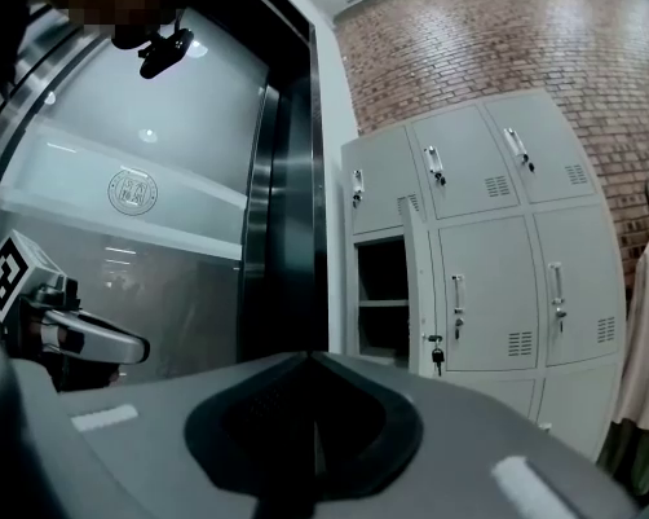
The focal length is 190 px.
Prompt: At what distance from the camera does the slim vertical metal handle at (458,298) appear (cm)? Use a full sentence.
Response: The estimated depth of the slim vertical metal handle at (458,298) from the camera is 49.4 cm.

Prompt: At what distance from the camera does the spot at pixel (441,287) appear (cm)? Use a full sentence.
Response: The estimated depth of the spot at pixel (441,287) from the camera is 52.5 cm.

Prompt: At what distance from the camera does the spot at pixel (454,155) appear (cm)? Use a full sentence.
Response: The estimated depth of the spot at pixel (454,155) from the camera is 54.4 cm.

